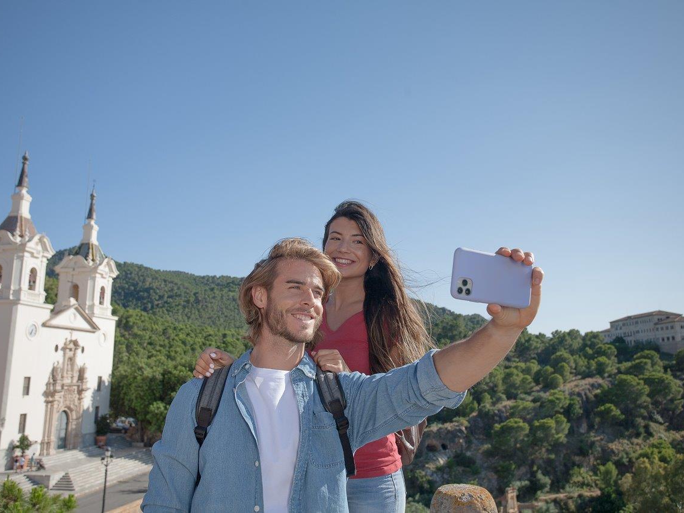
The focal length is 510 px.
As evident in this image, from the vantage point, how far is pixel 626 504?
27450 millimetres

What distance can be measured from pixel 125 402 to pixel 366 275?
31500mm

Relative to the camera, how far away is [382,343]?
2583 mm

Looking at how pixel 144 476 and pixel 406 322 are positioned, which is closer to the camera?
pixel 406 322

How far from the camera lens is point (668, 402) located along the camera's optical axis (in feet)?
141

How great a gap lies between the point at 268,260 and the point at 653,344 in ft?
234

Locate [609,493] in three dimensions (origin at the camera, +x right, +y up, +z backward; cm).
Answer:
(1516, -1346, -2889)

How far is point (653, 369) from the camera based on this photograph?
47.4 m

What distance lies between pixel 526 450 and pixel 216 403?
39.3 metres

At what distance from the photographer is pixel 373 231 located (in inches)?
113

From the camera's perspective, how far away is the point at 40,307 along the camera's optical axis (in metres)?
24.3

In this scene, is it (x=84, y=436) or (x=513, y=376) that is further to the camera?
(x=513, y=376)

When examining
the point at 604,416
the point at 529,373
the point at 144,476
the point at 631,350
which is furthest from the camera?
the point at 631,350

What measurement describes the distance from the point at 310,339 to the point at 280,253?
1.21 ft

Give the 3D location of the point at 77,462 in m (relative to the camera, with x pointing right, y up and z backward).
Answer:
(-12.84, -10.01, -24.63)

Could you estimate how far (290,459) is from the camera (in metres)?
1.76

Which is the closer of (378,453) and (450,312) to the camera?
(378,453)

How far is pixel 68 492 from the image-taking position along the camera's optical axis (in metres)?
21.6

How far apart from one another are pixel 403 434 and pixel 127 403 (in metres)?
31.3

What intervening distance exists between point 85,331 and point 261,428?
29860 mm

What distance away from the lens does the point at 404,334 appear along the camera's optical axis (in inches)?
103

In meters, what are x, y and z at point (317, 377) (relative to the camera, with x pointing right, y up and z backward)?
(-0.09, -0.45, -1.90)

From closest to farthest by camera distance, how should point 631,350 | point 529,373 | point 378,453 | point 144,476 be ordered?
1. point 378,453
2. point 144,476
3. point 529,373
4. point 631,350
